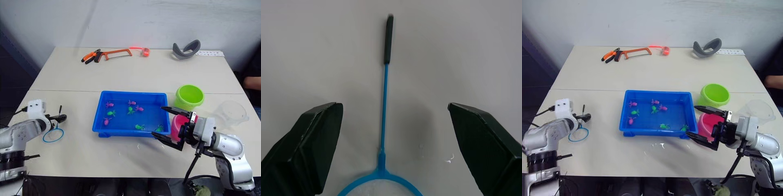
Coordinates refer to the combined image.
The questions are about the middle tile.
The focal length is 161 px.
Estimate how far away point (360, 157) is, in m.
0.109
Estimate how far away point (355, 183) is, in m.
0.105
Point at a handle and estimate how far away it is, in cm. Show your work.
Location: (388, 40)
Edge pixels: (386, 64), (390, 14)
Size in pixels = √((390 - 386)² + (64 - 14)²) = 50 px
Physical size ≈ 3.8 cm
Depth = focal length × physical size / size in pixels = 161 × 3.8 / 50 = 12.2 cm
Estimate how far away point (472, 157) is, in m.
0.073
